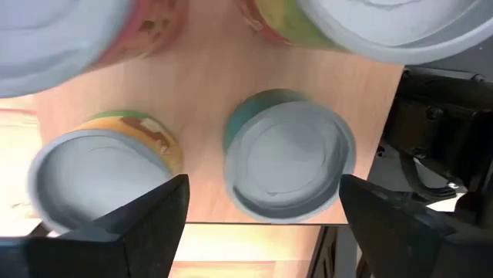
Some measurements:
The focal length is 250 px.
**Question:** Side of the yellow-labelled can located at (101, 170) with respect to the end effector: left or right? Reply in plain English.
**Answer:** Relative to the gripper, the yellow-labelled can located at (101, 170) is on the left.

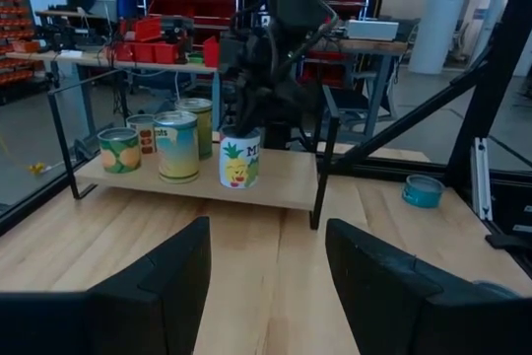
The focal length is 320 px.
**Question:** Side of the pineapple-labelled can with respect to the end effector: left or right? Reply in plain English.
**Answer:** Relative to the gripper, the pineapple-labelled can is on the left.

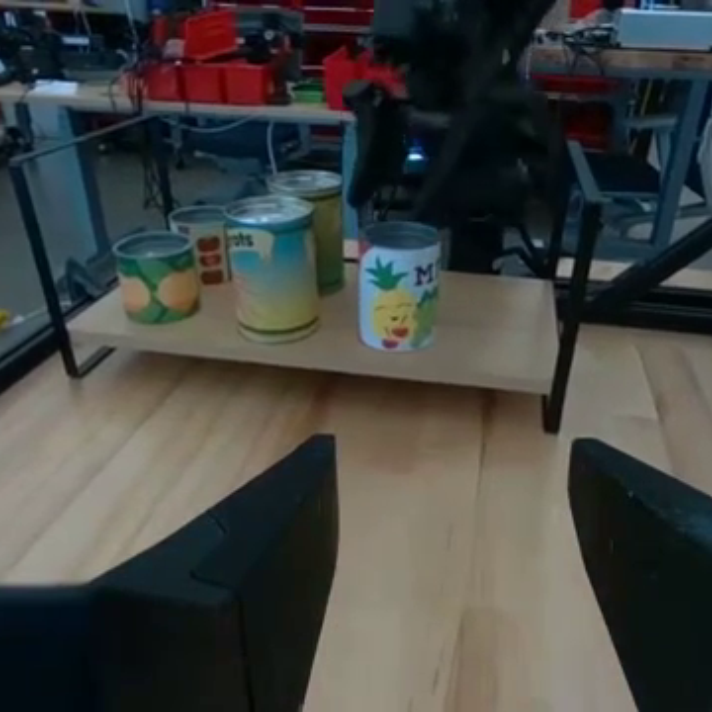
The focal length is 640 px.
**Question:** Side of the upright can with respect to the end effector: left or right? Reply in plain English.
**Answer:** Relative to the gripper, the upright can is on the left.

